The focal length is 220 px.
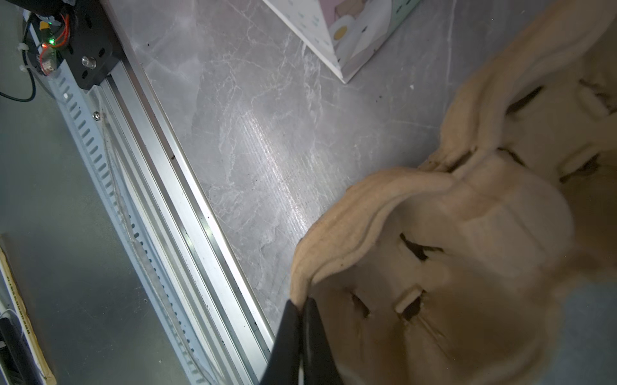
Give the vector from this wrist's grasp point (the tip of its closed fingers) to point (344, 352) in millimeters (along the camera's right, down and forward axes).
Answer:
(24, 31, 20)

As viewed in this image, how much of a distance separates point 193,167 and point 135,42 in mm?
138

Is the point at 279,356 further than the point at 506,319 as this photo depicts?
No

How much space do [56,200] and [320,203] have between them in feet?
1.194

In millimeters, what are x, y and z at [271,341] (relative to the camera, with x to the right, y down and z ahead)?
(-30, 145, 216)

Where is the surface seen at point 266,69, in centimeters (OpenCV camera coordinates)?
(-3.0, -9.4, 18.6)

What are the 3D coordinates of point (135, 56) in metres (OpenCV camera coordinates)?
(-0.175, -0.129, 0.228)

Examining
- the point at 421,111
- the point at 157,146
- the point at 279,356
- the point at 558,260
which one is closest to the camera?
the point at 279,356

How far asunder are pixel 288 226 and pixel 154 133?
6.88 inches

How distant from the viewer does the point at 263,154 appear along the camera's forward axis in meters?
0.195

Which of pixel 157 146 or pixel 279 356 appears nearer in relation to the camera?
pixel 279 356

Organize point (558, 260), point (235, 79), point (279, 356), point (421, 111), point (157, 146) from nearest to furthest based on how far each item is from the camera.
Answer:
point (279, 356), point (558, 260), point (421, 111), point (235, 79), point (157, 146)

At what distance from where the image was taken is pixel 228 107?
201 millimetres

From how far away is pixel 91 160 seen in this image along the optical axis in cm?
26.2

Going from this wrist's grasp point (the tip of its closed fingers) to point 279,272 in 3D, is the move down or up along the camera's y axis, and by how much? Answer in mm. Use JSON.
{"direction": "down", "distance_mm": 25}

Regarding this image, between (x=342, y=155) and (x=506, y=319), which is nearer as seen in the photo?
(x=506, y=319)

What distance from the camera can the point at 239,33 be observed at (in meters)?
0.189

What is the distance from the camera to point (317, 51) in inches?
6.53

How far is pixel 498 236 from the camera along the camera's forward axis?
10.4 cm

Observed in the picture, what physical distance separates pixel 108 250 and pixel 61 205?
0.097 m

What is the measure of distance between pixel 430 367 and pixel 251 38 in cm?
25.1

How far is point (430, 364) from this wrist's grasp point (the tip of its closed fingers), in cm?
8.7

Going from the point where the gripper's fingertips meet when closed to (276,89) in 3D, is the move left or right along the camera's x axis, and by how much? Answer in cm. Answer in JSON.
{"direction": "left", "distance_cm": 2.0}

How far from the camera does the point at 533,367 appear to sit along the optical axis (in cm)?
10.2

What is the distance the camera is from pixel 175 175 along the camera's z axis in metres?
0.230

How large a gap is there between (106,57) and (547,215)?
371mm

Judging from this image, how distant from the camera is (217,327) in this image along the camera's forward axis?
23.6cm
